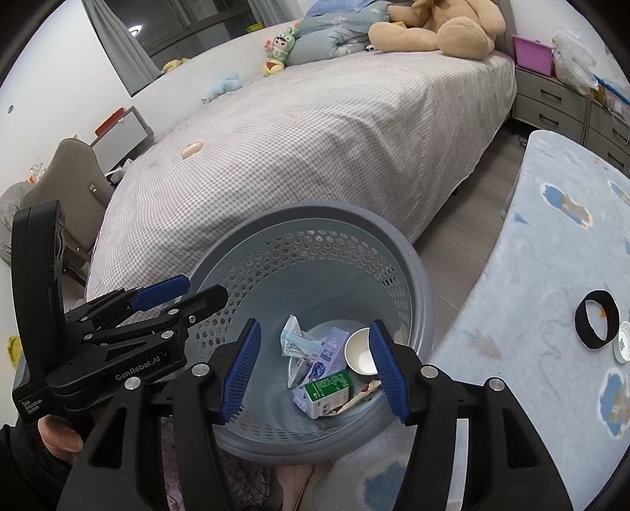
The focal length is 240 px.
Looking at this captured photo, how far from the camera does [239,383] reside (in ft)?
0.267

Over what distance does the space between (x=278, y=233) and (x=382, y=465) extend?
267 millimetres

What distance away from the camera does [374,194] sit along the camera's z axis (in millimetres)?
434

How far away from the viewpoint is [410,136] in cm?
41.2

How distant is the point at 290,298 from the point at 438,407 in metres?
0.334

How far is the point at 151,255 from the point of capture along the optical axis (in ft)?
0.874

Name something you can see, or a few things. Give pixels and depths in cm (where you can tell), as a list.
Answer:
- white lid (621, 342)
- checked cover (315, 149): 32.1 cm
- grey perforated waste basket (315, 251): 31.7 cm
- green-white carton (328, 393): 31.6 cm
- crumpled blue wrapper (293, 335): 39.1 cm
- black ring (596, 320)

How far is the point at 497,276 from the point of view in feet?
0.543

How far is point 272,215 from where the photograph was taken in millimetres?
280

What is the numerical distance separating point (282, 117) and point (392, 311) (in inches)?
13.95

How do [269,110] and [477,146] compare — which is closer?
[269,110]

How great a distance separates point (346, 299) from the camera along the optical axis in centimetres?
35.9

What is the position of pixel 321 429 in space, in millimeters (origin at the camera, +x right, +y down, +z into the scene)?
(9, 256, 308)

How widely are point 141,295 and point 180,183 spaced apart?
247 mm

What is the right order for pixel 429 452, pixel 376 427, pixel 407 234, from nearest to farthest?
1. pixel 429 452
2. pixel 376 427
3. pixel 407 234

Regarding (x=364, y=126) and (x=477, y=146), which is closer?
(x=364, y=126)

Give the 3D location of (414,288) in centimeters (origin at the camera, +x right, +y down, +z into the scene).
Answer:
(7.4, 1.9, 17.1)

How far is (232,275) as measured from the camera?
0.307m
